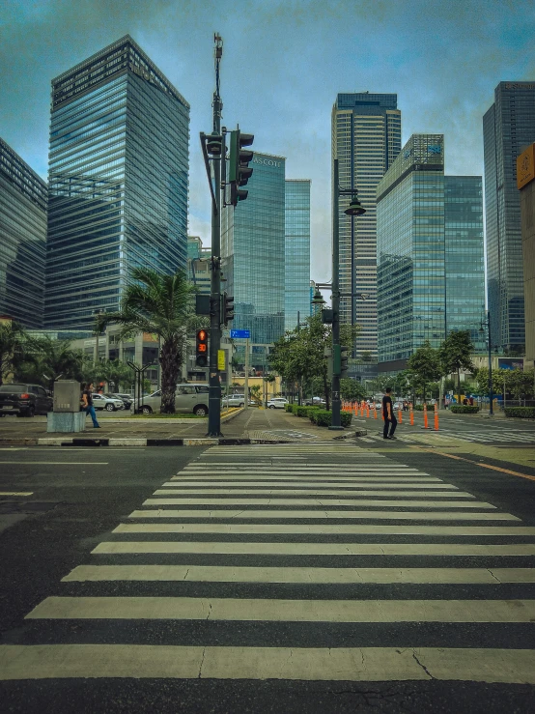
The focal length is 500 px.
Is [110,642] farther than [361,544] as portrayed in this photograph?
No

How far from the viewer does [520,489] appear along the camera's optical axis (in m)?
7.92

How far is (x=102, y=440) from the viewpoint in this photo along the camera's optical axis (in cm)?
1466

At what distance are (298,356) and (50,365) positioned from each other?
94.1ft

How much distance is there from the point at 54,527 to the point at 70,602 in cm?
218

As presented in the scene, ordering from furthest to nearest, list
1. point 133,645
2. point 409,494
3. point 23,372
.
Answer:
1. point 23,372
2. point 409,494
3. point 133,645

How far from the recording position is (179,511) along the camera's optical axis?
6.04 meters

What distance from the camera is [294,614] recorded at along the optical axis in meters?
3.32

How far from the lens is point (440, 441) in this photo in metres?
17.3

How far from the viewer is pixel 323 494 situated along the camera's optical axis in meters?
7.18

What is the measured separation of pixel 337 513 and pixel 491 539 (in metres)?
1.74

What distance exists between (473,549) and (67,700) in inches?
147

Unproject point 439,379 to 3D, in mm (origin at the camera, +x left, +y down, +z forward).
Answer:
(-23349, 3009, 67188)

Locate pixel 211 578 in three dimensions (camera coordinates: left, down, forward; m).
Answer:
(0.44, 1.75, 3.92)

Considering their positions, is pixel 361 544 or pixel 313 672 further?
pixel 361 544

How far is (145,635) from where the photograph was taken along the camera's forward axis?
3.00 m

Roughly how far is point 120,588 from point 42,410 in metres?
26.0

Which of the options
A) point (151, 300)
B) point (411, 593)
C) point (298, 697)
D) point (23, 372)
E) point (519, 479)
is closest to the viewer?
point (298, 697)

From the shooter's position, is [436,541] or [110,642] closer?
[110,642]

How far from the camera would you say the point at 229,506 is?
630cm

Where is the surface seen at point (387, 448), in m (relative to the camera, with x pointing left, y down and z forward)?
(-3.43, 2.62, 14.16)

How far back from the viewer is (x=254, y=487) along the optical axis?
7586mm

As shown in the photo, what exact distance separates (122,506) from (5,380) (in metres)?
46.2
